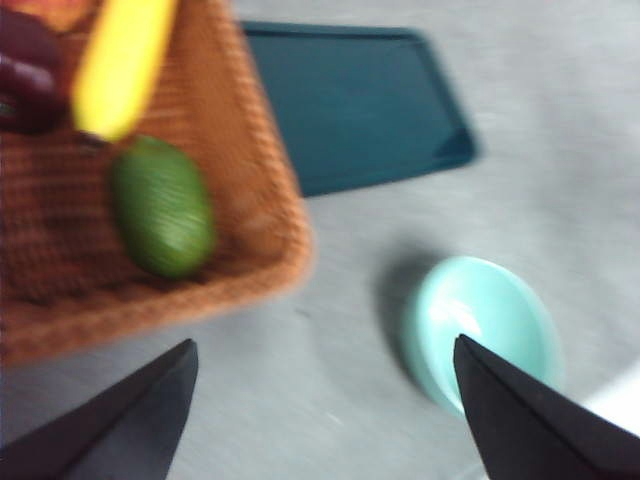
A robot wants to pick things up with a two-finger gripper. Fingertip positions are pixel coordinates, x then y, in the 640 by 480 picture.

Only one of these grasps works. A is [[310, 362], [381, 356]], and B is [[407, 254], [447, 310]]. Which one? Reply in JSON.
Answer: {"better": "B", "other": "misses"}

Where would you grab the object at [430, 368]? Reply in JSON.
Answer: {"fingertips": [[437, 243], [463, 309]]}

